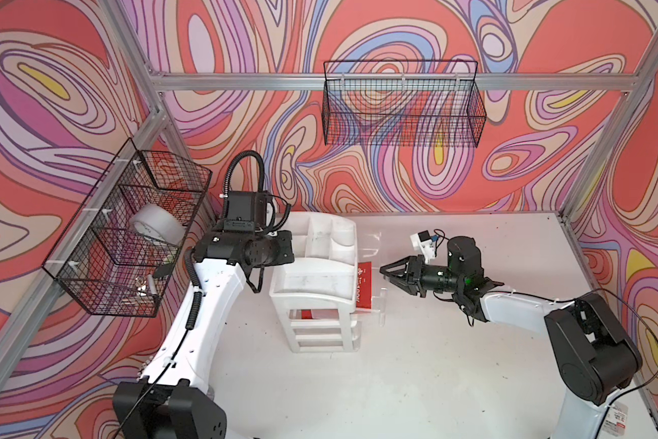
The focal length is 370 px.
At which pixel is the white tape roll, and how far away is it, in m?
(155, 223), 0.749 m
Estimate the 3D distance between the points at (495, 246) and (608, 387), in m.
0.69
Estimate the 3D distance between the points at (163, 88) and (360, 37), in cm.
49.7
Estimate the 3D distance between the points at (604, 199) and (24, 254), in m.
1.33
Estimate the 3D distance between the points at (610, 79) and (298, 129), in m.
0.81
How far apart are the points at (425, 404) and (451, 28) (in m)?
0.86
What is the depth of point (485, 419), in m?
0.83
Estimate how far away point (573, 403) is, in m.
0.57
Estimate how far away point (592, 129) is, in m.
1.04
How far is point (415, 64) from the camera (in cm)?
91.5
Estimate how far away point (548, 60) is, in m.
0.91
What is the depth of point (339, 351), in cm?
91.9
